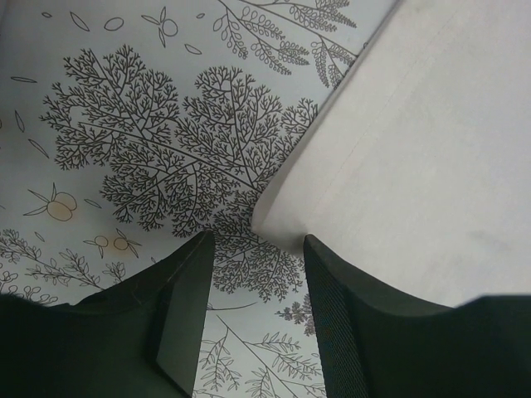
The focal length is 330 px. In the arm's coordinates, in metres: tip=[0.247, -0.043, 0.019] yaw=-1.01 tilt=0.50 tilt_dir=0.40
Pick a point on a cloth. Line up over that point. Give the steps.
Cloth: pixel (408, 177)
Where the gripper would land: (255, 234)
Offset right in the image ≈ 0.070 m
Offset up in the image ≈ 0.028 m
Image right, in the arm's axes = (cos(yaw), sin(yaw)) = (cos(-1.01), sin(-1.01)) = (0.532, -0.847)
Image up, in the arm's axes = (-sin(yaw), cos(yaw)) = (0.847, 0.532)
Move = offset right * image right + offset up * image up = 0.070 * (0.532, -0.847) + 0.028 * (0.847, 0.532) = (0.061, -0.044) m
Target = tip + move = (0.247, -0.043) + (0.061, -0.044) = (0.308, -0.087) m
Length of the move = sqrt(0.061^2 + (-0.044)^2) = 0.075 m
Already lined up (within 0.02 m)? 0.075 >= 0.02, so no
